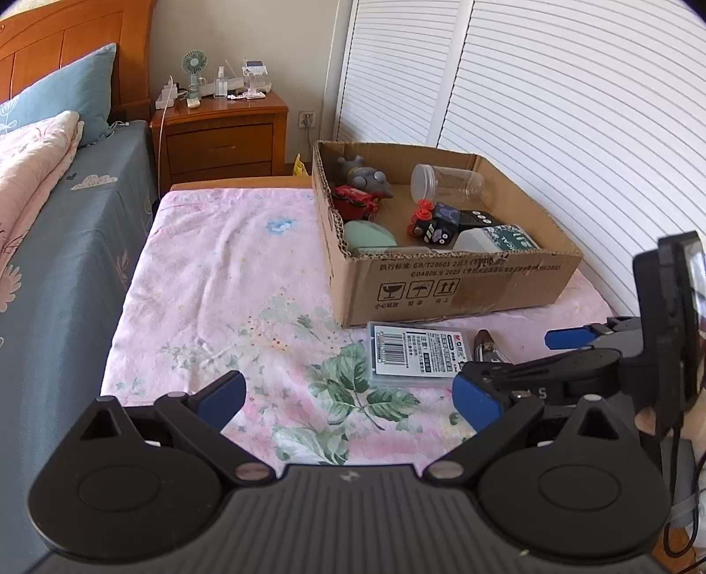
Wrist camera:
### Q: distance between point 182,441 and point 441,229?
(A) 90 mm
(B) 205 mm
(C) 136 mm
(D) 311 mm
(D)

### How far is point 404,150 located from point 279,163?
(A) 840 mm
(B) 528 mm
(A)

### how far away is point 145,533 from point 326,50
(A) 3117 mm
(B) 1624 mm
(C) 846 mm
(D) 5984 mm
(B)

